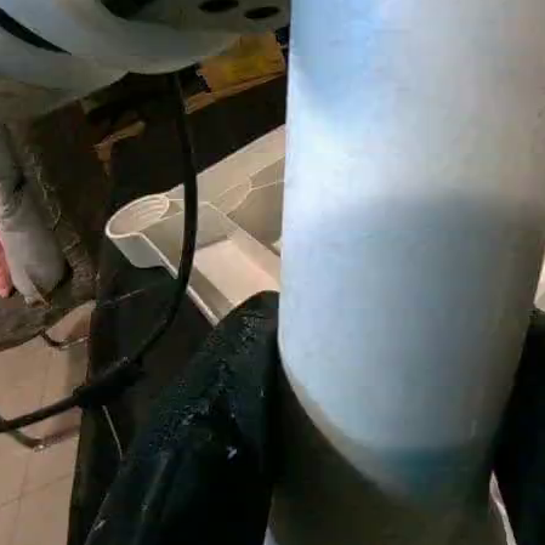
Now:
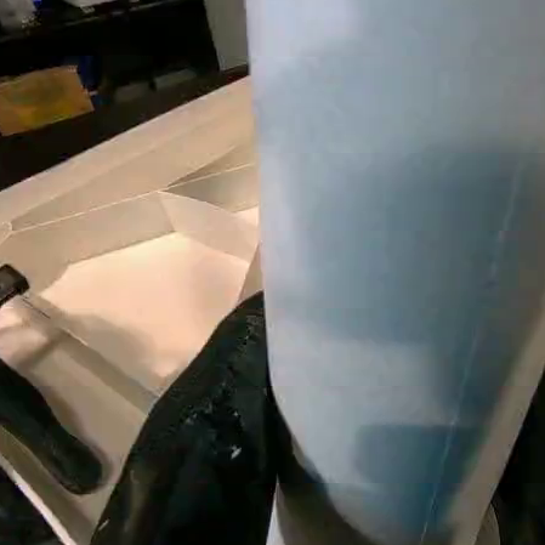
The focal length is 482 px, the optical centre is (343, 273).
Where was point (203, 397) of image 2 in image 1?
on the gripper
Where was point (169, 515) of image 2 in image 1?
on the gripper
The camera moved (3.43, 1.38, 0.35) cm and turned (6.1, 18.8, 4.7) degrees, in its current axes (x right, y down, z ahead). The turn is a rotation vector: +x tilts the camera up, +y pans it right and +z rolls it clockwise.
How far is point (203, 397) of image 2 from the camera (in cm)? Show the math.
In image 1: it moves with the camera, so can't triangulate
Estimated depth ≈ 6.6 cm
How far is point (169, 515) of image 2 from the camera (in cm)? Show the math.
In image 1: it moves with the camera, so can't triangulate
Estimated depth ≈ 5.6 cm
